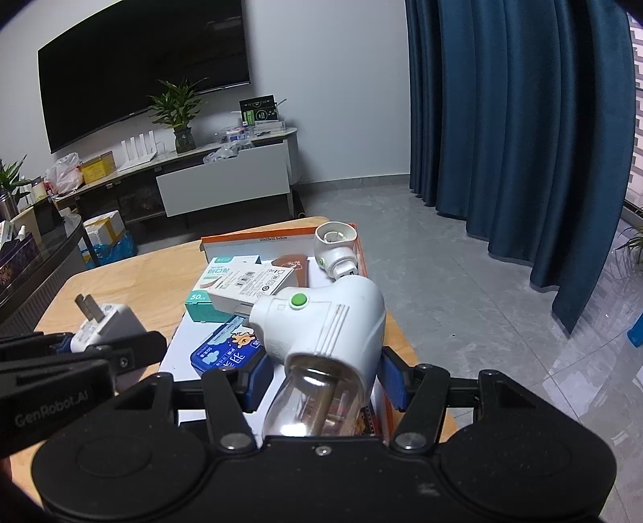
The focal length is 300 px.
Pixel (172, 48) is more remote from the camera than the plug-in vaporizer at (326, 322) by 0.934 m.
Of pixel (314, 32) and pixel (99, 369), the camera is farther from pixel (314, 32).
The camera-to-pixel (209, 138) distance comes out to 1.458 m.
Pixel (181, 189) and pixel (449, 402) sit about 1.368 m from each other.
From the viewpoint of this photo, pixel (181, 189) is 1.188 m away.
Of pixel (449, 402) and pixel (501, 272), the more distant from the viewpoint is pixel (501, 272).
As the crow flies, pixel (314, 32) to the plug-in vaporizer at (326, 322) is 1.732 m.
